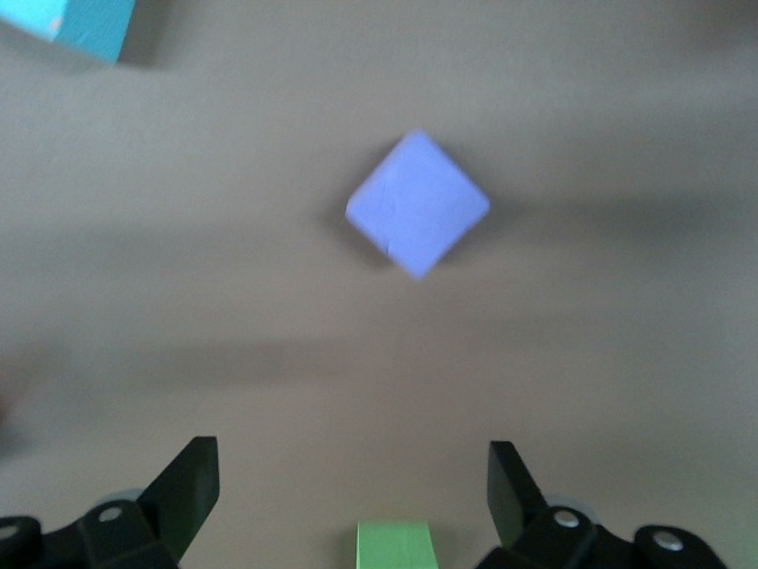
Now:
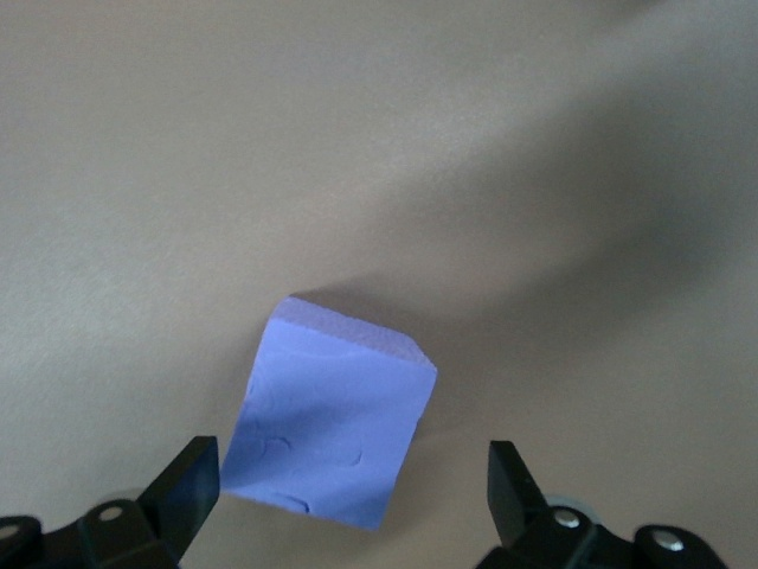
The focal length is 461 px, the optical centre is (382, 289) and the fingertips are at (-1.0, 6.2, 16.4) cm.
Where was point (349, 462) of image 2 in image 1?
[423, 227]
